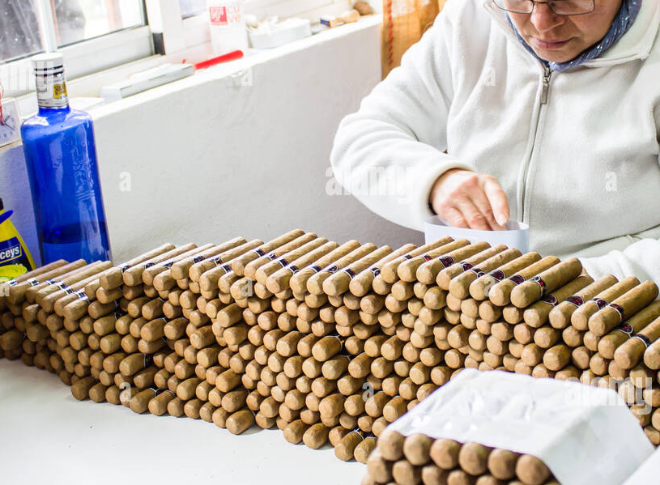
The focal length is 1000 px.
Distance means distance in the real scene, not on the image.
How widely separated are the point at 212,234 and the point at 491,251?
0.99 metres

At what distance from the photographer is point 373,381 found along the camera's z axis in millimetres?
1376

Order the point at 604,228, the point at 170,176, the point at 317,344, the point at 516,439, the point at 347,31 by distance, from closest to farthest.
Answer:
the point at 516,439 < the point at 317,344 < the point at 604,228 < the point at 170,176 < the point at 347,31

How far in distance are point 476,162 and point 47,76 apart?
29.9 inches

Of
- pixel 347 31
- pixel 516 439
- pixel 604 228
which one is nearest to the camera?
pixel 516 439

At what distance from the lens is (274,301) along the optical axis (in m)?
1.41

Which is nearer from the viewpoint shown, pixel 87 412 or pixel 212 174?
pixel 87 412

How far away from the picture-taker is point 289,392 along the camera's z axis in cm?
141

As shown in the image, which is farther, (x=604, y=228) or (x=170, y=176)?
(x=170, y=176)

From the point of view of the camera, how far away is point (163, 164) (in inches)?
82.3

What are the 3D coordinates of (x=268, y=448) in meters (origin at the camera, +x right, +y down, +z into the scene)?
(-0.08, 0.29, 1.39)

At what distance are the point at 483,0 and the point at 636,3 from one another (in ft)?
0.85

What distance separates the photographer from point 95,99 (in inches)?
81.4

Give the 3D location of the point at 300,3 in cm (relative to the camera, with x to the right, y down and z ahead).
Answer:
(-8, -64, 264)

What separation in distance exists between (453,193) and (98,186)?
2.18 ft

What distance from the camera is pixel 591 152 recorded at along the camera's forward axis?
162cm

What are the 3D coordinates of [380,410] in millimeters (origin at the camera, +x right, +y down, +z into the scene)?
(68, 227, 1347)

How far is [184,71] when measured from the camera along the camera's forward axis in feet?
7.20

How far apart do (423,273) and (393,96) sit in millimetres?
682

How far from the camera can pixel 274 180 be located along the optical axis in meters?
2.40

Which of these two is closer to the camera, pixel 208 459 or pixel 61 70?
pixel 208 459

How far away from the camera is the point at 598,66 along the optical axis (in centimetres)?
161

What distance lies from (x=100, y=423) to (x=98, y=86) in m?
0.90
